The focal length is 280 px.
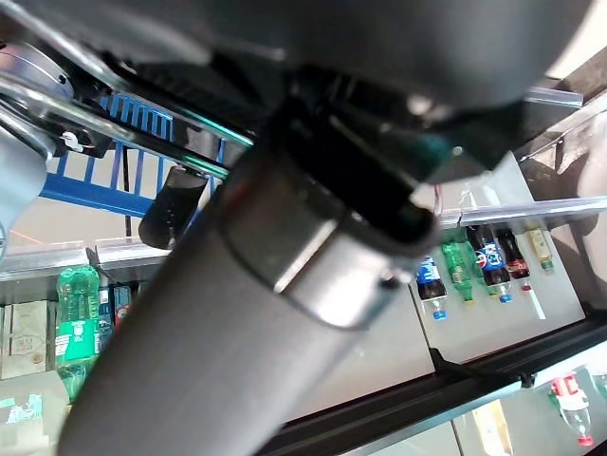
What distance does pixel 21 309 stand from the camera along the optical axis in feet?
2.00

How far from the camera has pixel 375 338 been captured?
2.824ft

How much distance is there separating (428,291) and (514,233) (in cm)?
64.5

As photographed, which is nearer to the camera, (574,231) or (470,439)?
(470,439)

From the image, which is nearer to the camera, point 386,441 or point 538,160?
point 386,441

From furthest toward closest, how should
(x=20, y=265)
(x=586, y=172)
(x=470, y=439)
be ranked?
(x=586, y=172) → (x=470, y=439) → (x=20, y=265)

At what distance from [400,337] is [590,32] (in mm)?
1210

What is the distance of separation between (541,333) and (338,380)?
83.0cm

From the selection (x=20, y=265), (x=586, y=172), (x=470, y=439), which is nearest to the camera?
(x=20, y=265)

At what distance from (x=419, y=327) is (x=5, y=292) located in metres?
1.02

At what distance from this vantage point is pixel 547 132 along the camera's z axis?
123.6 cm

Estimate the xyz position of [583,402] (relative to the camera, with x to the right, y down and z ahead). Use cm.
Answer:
(74.5, 42.7, 73.4)

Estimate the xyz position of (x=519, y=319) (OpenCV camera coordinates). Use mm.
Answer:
(785, 284, 1037)

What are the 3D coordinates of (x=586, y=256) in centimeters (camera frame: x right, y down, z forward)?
(130.4, 6.7, 129.3)

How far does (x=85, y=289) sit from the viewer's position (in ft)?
1.56

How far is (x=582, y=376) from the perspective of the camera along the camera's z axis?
33.90 inches

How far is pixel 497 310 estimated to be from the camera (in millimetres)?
1025

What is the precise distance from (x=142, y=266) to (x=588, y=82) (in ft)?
5.30

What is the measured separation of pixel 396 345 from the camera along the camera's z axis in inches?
34.44

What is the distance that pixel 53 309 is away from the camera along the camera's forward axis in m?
0.63

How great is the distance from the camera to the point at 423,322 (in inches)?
36.54

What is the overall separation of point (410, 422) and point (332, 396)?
0.24 meters
